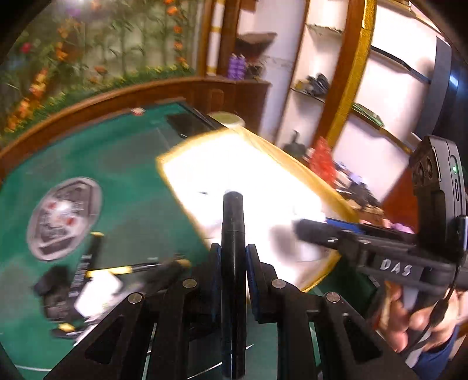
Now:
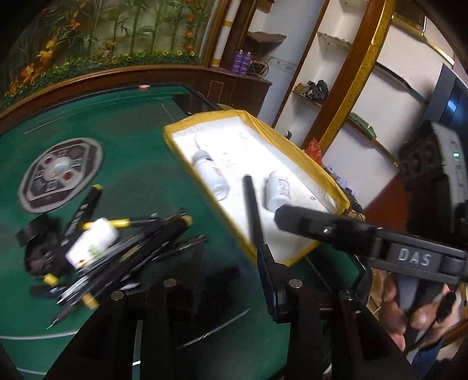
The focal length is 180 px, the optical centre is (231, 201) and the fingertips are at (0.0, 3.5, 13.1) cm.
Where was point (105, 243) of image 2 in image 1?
[110, 293]
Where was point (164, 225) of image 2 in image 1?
[162, 271]
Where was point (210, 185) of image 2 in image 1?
[204, 223]
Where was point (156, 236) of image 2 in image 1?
[156, 282]
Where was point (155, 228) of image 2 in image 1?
[154, 274]
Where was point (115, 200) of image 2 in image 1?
[117, 245]
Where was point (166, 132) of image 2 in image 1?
[158, 165]
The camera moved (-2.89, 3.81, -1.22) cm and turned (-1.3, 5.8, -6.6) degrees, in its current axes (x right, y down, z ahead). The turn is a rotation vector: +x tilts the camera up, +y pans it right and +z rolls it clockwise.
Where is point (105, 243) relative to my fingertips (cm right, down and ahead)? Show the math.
Match in image 1: (110, 293)
Lens distortion: too large to triangulate
Depth by eye ≈ 14.4 cm
Right of the camera ≈ -12.6 cm
Down from the camera ≈ 4.2 cm
From the fingertips = (right, down, depth) - fingertips = (-12.6, 4.2, 14.4) - (0.0, 3.5, 13.1) = (-12.6, 0.7, 1.3) cm
Between the fingers? no
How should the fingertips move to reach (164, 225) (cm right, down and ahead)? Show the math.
Match in image 1: (162, 271)
Lens distortion: too large to triangulate
Depth by eye ≈ 18.9 cm
Right of the camera ≈ -7.4 cm
Down from the camera ≈ 2.7 cm
From the fingertips = (right, down, depth) - fingertips = (-7.4, 2.7, 18.9) - (0.0, 3.5, 13.1) = (-7.4, -0.8, 5.8) cm
Between the fingers? no
